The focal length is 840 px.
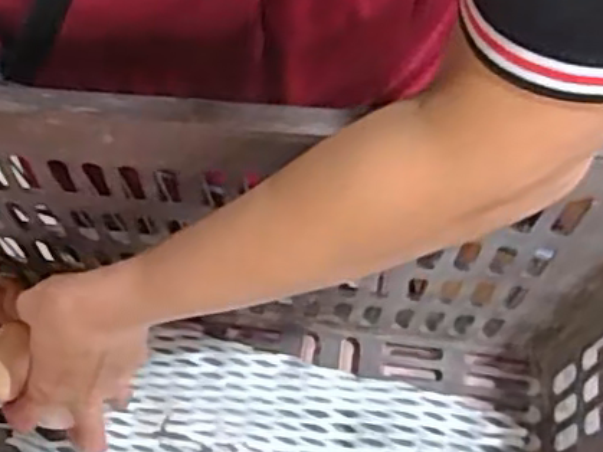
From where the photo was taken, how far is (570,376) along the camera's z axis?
541 millimetres

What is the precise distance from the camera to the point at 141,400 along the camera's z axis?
54.5cm

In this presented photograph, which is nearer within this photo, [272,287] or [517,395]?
[272,287]

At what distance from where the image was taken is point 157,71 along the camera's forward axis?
45.4 cm

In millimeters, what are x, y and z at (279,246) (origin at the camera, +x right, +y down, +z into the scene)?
(-9, 8, 326)

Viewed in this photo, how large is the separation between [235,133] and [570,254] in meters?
0.19

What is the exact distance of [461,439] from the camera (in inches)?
21.34

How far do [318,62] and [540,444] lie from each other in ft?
0.89

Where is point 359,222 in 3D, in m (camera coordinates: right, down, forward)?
(0.019, -0.001, 0.302)

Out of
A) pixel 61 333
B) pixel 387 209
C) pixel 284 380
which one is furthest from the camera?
pixel 284 380

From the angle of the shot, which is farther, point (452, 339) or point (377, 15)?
point (452, 339)

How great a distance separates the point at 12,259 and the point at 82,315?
12.7 centimetres

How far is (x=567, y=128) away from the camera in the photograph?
0.863 ft

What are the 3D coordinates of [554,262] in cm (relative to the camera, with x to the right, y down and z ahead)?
(12.7, 1.9, 45.5)

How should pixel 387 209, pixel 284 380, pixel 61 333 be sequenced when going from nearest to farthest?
pixel 387 209 → pixel 61 333 → pixel 284 380

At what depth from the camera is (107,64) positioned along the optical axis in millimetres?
443

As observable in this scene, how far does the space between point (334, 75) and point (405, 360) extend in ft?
0.64

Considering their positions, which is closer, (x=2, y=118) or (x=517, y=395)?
(x=2, y=118)

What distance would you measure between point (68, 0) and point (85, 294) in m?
0.15

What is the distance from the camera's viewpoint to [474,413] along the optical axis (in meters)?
0.55

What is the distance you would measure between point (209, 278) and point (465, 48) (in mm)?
147

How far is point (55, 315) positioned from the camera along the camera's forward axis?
43.3cm

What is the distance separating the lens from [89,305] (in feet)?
1.35
